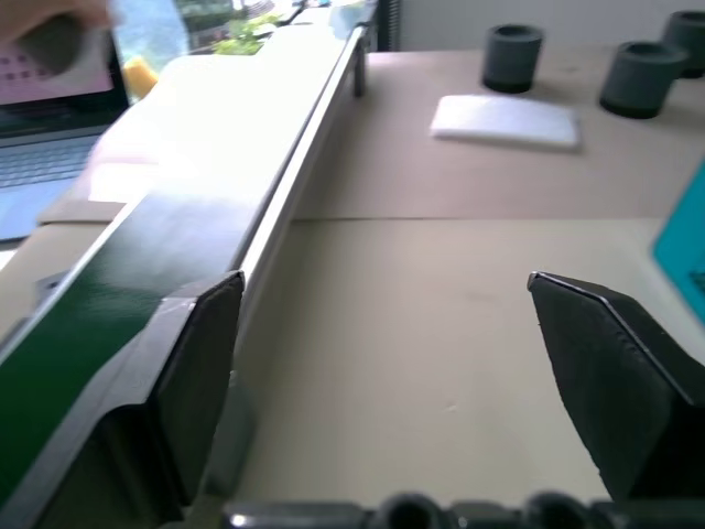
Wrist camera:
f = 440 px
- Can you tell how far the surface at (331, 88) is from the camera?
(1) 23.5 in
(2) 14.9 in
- 2
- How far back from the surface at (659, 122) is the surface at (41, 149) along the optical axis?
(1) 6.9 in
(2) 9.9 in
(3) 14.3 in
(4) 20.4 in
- 1
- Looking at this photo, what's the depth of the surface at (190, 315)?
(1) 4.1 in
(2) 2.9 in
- 2
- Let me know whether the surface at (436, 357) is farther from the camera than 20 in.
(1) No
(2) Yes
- 1
